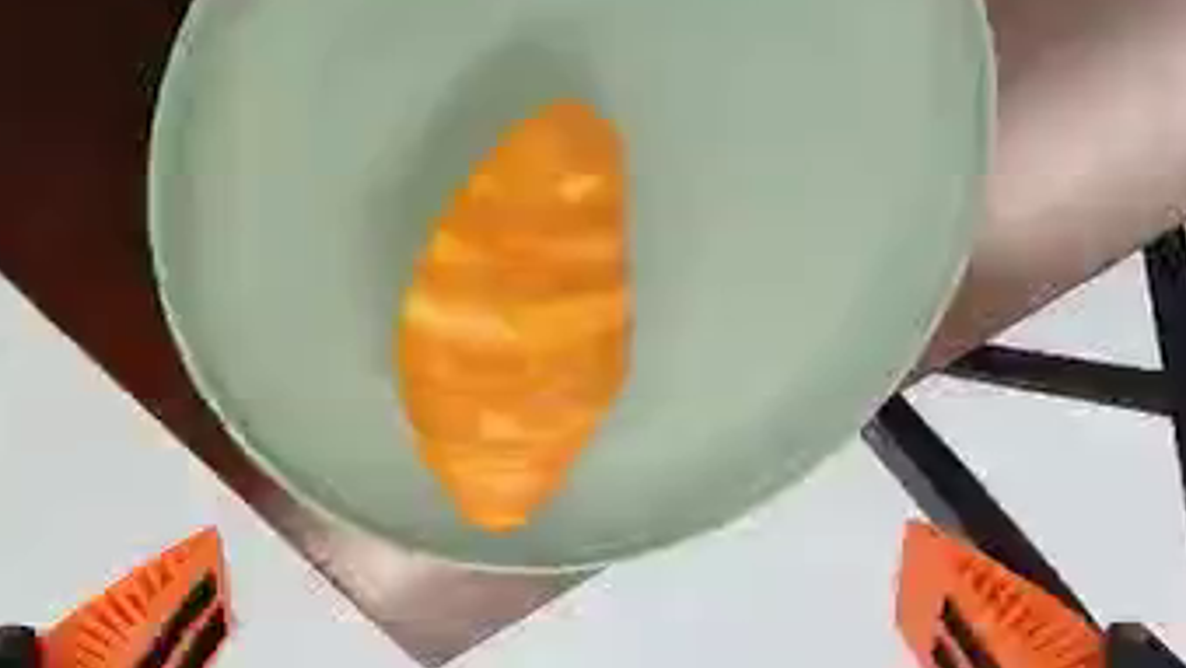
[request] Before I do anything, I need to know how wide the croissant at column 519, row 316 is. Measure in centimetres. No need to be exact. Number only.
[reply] 7
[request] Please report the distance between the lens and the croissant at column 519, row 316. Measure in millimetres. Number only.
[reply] 232
